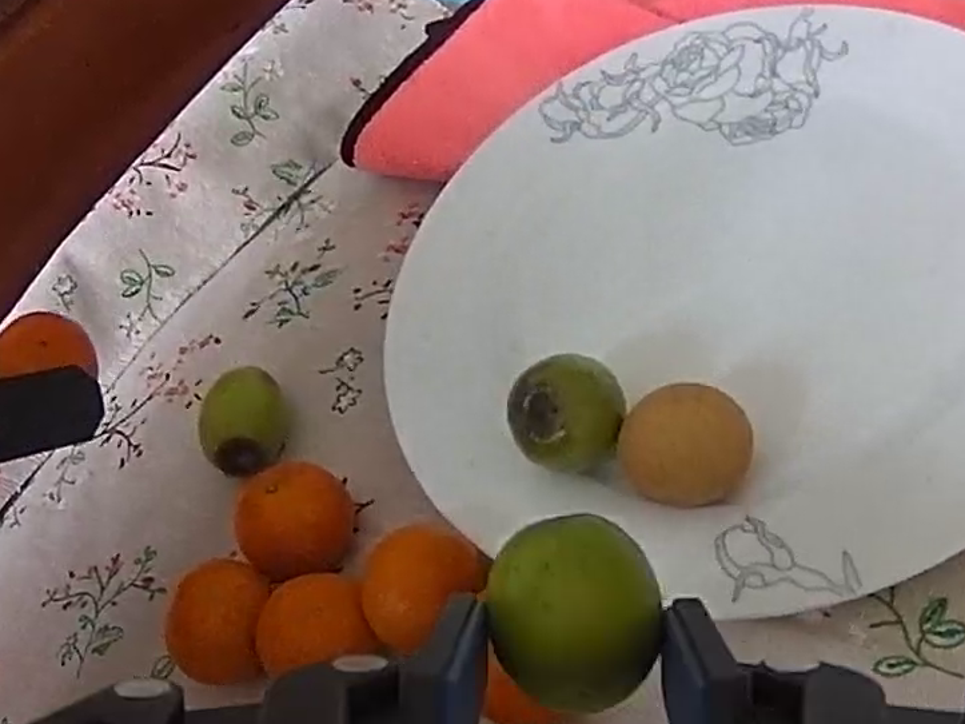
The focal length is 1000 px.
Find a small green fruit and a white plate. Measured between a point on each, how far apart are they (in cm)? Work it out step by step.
Small green fruit: pixel (244, 420), depth ≈ 28.2 cm
White plate: pixel (860, 221), depth ≈ 26.1 cm
Gap across the image ≈ 18.3 cm
Depth gap = 28.2 - 26.1 = 2.1 cm
Straight-line distance = sqrt(gap across the image^2 + depth gap^2) = sqrt(18.3^2 + 2.1^2) = 18.4 cm
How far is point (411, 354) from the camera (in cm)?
27.7
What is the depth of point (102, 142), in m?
0.379
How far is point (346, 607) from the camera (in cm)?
22.7
